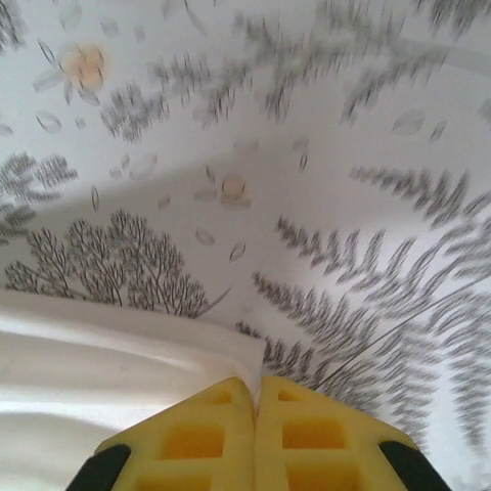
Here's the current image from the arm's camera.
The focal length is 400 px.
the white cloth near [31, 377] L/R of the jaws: left
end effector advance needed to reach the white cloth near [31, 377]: 3.8 cm
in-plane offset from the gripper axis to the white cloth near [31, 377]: left by 7.7 cm, down by 3.0 cm
